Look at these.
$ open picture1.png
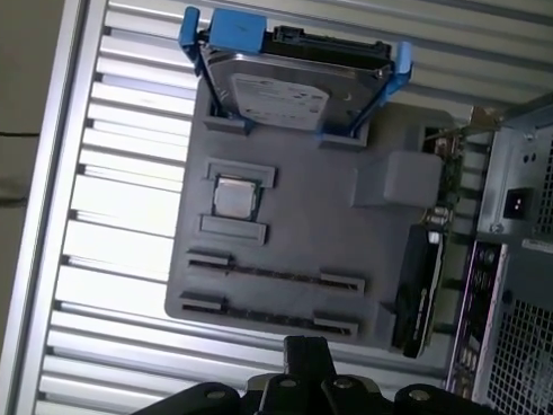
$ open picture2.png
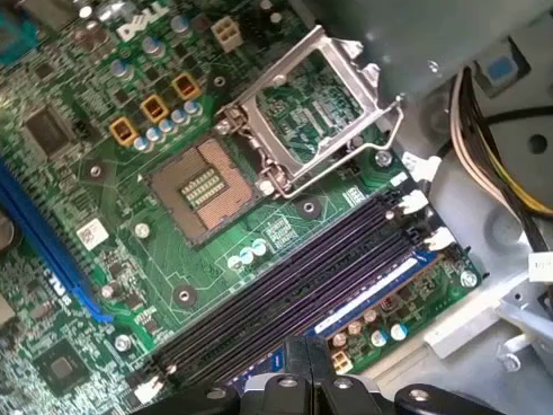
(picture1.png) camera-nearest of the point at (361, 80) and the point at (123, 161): point at (361, 80)
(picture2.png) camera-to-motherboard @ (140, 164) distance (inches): 9
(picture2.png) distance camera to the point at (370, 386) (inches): 5
